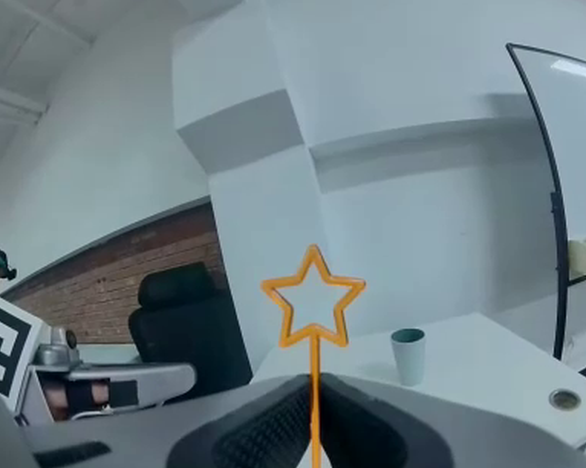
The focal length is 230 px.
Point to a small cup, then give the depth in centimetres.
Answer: x=409, y=357, 41.0 centimeters
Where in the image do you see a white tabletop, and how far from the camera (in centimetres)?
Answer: x=499, y=363, 36.7 centimeters
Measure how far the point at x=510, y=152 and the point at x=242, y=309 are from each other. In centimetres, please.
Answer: 136.0 centimeters
